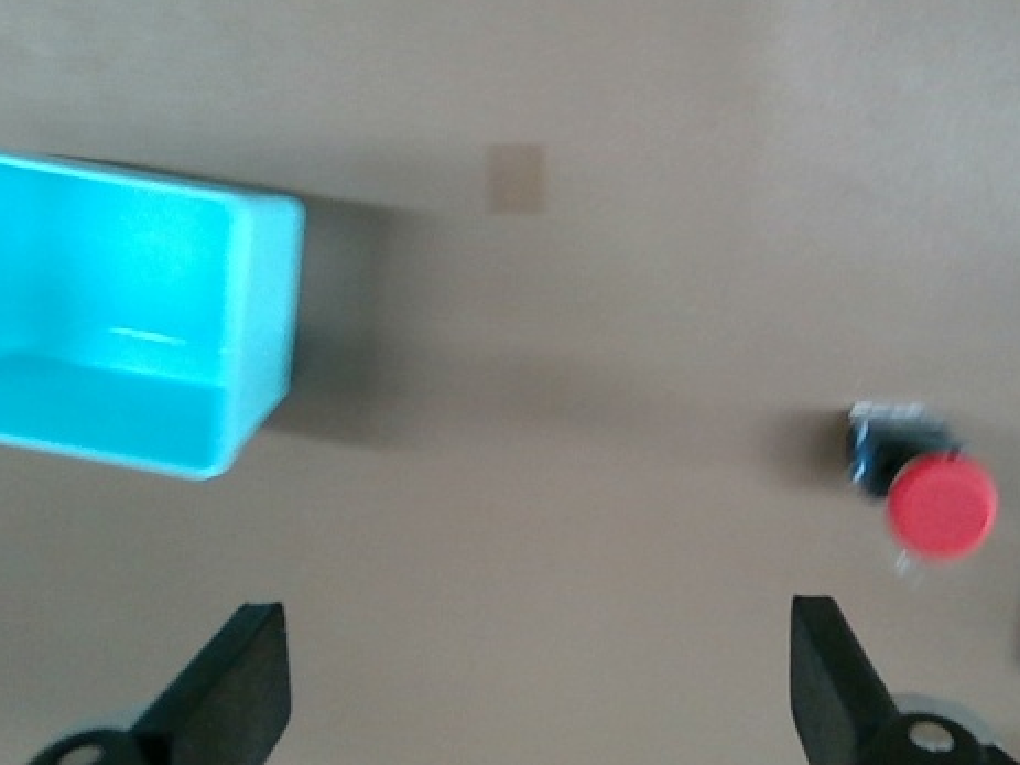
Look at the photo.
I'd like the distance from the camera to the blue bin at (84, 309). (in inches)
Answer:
Looks like 15.2in.
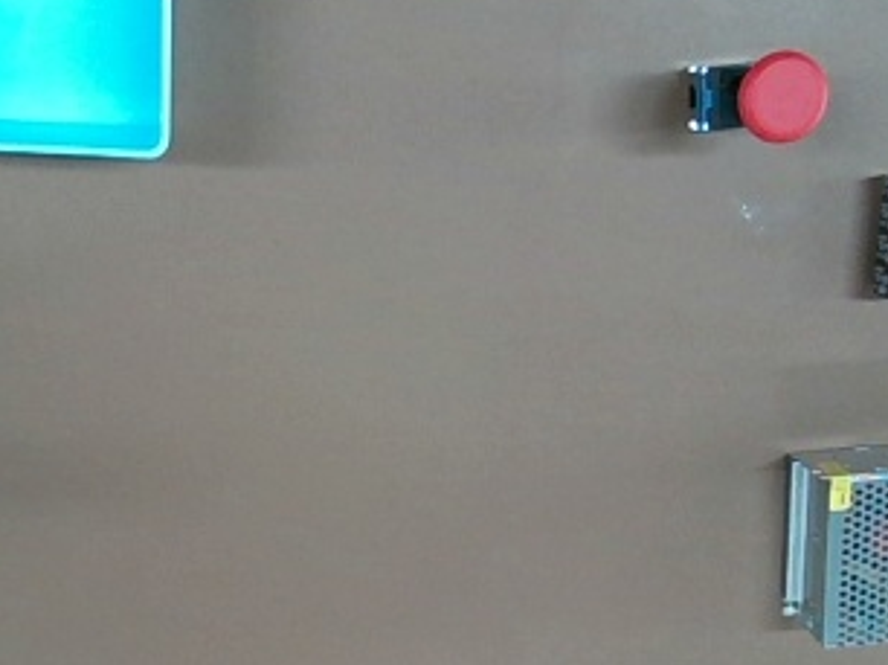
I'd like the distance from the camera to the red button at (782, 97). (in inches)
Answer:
Looks like 18.9in.
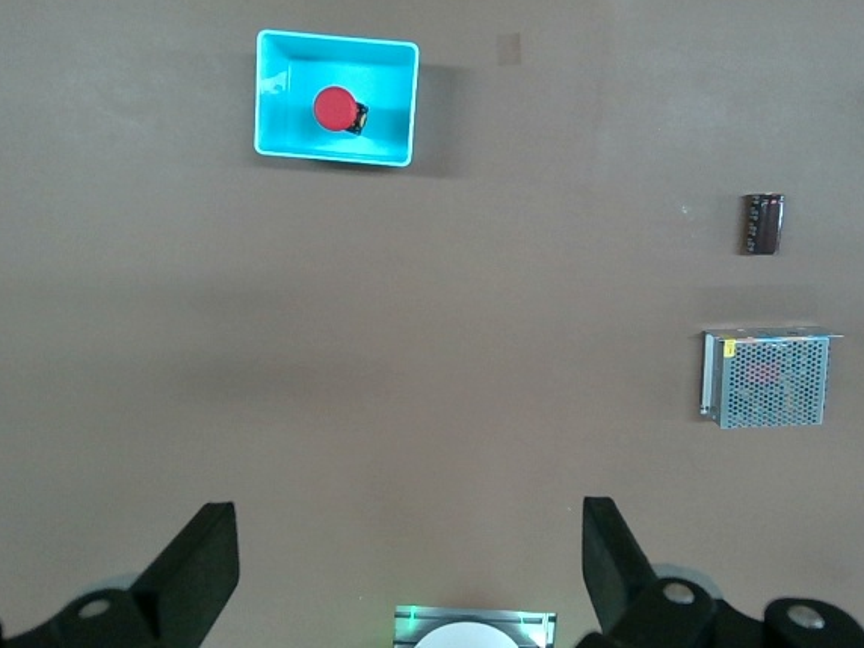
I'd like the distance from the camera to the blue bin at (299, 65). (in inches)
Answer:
Looks like 23.2in.
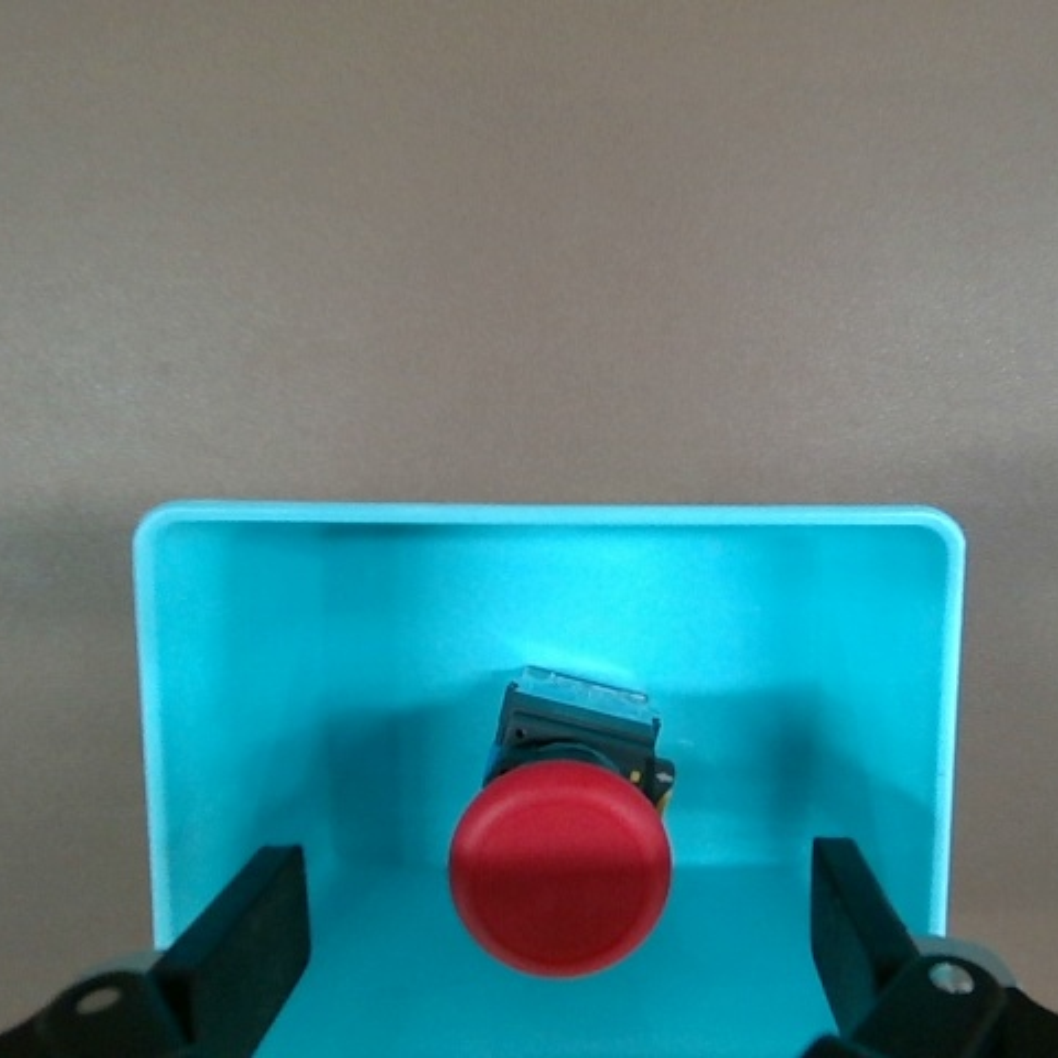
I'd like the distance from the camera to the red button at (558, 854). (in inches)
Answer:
Looks like 5.7in.
